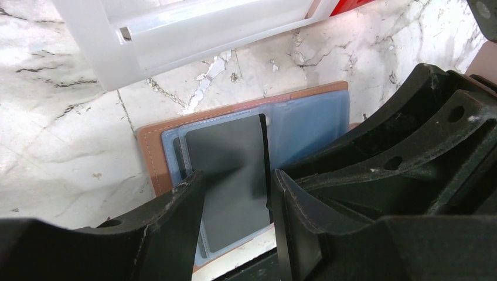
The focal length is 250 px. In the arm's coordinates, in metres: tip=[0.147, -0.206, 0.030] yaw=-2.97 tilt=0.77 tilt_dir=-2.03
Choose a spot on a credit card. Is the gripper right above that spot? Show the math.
Credit card: at (231, 170)
Going straight down, the gripper lands at: (223, 164)
Gap right in the image ≈ 0.006 m
Gap up in the image ≈ -0.005 m
Image right, in the arm's axes = (cos(yaw), sin(yaw)) = (cos(-2.97), sin(-2.97)) = (-0.985, -0.171)
Image up, in the arm's axes = (-sin(yaw), cos(yaw)) = (0.171, -0.985)
Move = gap right × image right + gap up × image up = 0.006 × (-0.985, -0.171) + (-0.005) × (0.171, -0.985) = (-0.007, 0.004) m
Goal = tip + move = (0.147, -0.206) + (-0.007, 0.004) = (0.140, -0.202) m
Length of the move = √((-0.007)² + 0.004²) = 0.008 m
Lined up (within 0.02 m)? 0.008 < 0.02, so yes
